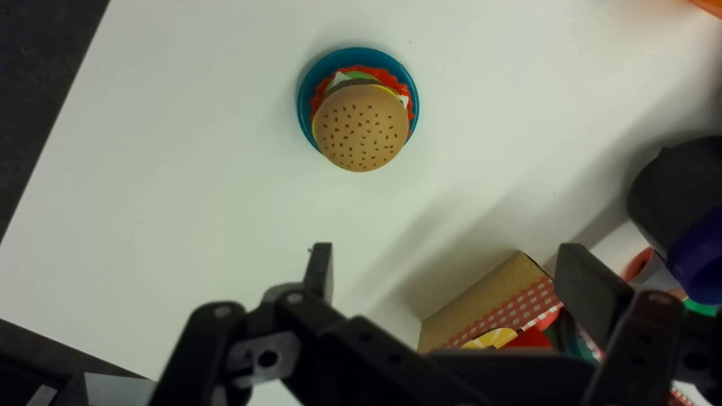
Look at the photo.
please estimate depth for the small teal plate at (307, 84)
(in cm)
~32.8 cm
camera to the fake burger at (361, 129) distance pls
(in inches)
~11.2 in
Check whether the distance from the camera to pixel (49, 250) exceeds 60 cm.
No
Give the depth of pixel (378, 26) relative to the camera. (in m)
~0.315 m
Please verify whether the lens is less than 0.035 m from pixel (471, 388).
No
